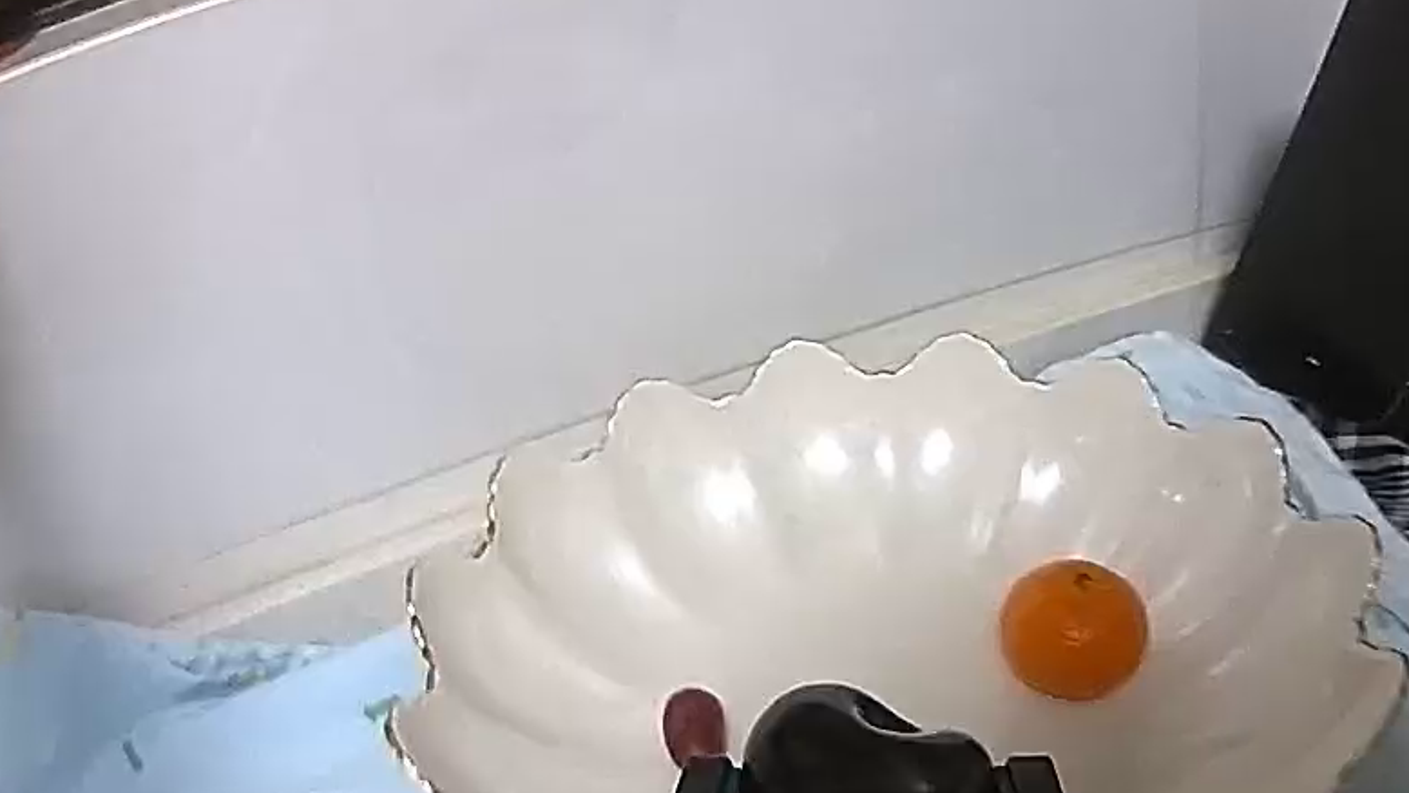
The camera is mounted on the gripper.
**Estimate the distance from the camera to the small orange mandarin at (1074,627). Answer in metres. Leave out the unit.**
0.339

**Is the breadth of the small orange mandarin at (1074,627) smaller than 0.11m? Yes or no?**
Yes.

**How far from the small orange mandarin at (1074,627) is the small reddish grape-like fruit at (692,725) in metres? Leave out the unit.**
0.121

